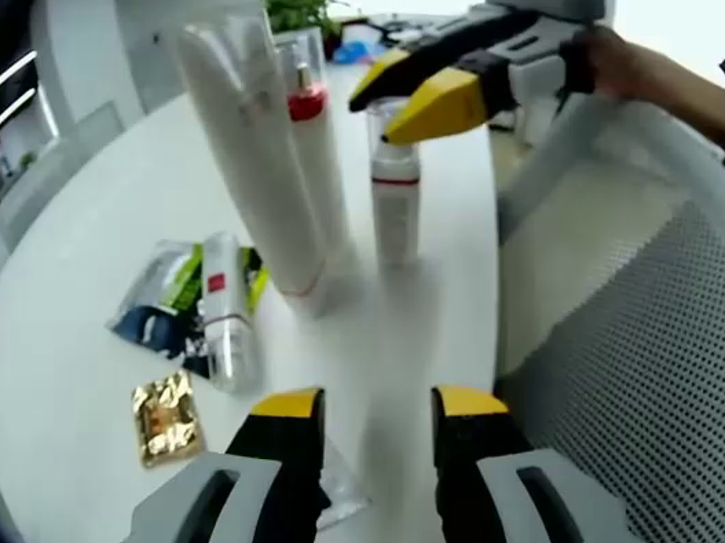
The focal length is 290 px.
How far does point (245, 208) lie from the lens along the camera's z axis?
4.61 inches

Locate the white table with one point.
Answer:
(106, 242)

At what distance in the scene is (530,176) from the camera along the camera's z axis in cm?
22.8

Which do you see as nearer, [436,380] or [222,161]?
[222,161]

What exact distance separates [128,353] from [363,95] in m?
0.264

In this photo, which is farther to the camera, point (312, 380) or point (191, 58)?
point (312, 380)

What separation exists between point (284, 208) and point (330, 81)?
633 millimetres

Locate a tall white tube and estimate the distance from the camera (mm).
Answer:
[260,160], 102 mm

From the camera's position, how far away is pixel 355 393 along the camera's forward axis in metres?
0.163

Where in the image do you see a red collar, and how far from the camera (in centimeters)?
[306,105], 13.0 centimeters

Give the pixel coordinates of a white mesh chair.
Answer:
(643, 380)

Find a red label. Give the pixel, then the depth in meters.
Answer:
(216, 283), 0.183 meters

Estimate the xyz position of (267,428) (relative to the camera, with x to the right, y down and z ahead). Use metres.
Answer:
(-0.031, 0.051, 0.081)

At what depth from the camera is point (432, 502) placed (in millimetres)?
117

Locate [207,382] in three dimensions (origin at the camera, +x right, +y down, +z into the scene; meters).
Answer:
(-0.107, 0.077, 0.170)

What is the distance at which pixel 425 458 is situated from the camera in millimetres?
134

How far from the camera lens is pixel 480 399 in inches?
3.46

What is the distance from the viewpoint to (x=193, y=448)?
0.139m

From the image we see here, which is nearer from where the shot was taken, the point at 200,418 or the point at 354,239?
the point at 200,418

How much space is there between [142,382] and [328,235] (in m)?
0.188

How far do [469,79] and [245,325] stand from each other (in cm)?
18.6

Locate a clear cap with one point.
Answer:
[379,128]

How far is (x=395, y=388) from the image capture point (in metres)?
0.163
